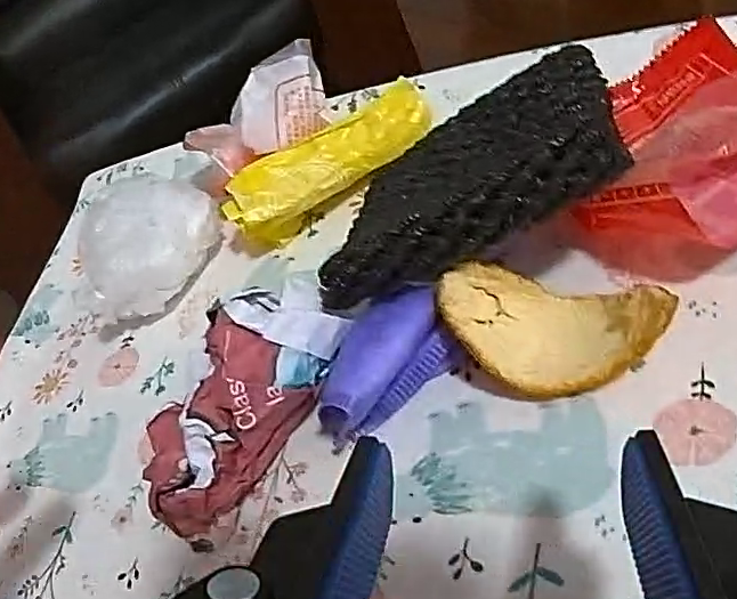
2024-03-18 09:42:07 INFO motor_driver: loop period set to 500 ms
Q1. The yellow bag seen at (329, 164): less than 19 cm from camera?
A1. no

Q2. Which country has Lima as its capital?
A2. Peru

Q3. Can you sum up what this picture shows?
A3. Crumpled wrappers and plastic, a black textured item and a tan curved piece lie on a patterned tabletop in front of a gripper.

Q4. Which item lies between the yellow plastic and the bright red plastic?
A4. The black textured item

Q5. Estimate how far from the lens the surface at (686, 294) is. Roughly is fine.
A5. 19 cm

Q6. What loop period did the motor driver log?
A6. The logged loop period was 500 ms.

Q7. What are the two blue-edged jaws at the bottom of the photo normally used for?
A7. Gripping and picking up objects

